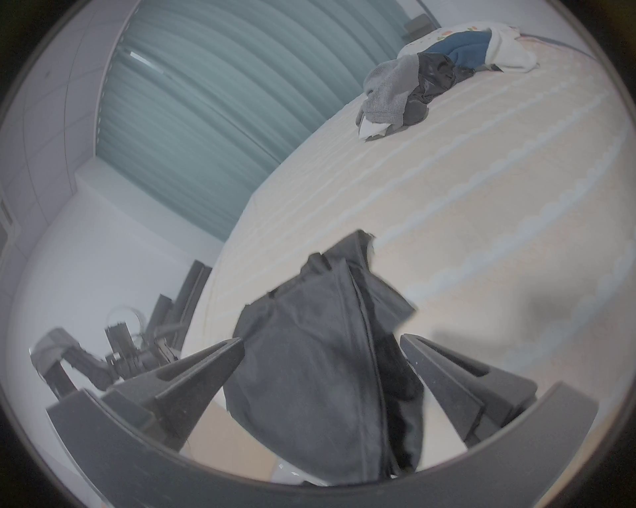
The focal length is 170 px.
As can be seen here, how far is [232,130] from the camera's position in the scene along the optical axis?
4.149ft

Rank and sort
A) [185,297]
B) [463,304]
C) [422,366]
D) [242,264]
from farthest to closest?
[185,297] > [242,264] > [463,304] > [422,366]

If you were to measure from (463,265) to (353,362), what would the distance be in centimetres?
11.9

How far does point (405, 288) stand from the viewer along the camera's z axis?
0.467ft

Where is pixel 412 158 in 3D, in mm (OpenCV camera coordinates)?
(141, -143, 216)

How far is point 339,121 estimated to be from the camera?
691mm

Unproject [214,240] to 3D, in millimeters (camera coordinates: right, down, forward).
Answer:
(-1575, -211, 2385)

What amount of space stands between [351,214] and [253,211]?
814 millimetres

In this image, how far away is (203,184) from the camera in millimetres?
1690

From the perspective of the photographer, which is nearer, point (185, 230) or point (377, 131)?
point (377, 131)

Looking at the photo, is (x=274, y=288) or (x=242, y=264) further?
(x=242, y=264)

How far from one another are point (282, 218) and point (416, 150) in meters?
0.365

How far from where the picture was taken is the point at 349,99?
1.063 meters

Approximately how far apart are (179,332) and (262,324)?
2.236m

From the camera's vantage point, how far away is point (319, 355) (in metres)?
0.148

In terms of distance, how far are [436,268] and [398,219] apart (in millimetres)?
77

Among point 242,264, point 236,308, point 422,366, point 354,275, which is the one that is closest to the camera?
point 422,366

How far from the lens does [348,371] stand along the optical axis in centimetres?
12.0

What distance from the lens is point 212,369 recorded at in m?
0.060

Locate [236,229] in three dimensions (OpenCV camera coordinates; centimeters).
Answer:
(-53.4, -16.5, 106.3)

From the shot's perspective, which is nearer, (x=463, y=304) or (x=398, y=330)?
(x=463, y=304)

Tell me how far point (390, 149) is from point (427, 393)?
347 mm

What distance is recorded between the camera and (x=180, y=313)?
1.696m
